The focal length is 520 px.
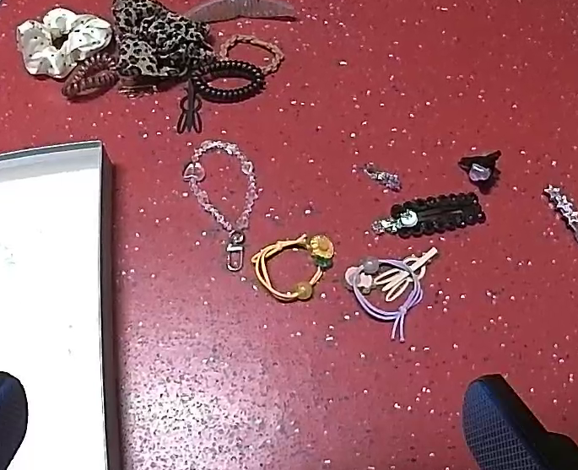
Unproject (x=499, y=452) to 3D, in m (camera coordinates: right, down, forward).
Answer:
(0.044, 0.045, 0.095)

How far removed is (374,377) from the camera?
1.170 feet

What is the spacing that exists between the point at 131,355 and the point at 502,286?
288 millimetres

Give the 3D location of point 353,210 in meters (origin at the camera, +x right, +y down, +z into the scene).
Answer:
(0.051, -0.019, 0.411)

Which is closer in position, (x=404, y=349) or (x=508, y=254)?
(x=404, y=349)

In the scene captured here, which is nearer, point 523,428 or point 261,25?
point 523,428

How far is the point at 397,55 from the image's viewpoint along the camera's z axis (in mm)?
487

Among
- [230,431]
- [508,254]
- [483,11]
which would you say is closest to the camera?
[230,431]

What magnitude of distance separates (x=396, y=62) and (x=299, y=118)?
0.404 ft

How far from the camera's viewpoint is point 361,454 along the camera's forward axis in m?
0.334

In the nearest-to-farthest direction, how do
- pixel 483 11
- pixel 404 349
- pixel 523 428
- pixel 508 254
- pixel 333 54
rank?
pixel 523 428 → pixel 404 349 → pixel 508 254 → pixel 333 54 → pixel 483 11

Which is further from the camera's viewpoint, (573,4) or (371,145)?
(573,4)

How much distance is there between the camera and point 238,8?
48.5cm

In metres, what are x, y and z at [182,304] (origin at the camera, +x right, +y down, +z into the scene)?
(-0.077, 0.051, 0.372)

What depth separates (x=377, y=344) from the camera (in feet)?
1.203

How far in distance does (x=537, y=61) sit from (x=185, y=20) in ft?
1.223

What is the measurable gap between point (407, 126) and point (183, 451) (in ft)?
1.062

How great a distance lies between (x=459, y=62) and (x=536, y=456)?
18.72 inches

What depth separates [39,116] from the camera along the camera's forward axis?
0.439 metres

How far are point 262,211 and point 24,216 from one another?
19.7 cm

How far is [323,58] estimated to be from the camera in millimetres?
479

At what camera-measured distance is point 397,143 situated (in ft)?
1.447

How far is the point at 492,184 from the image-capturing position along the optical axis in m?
0.429
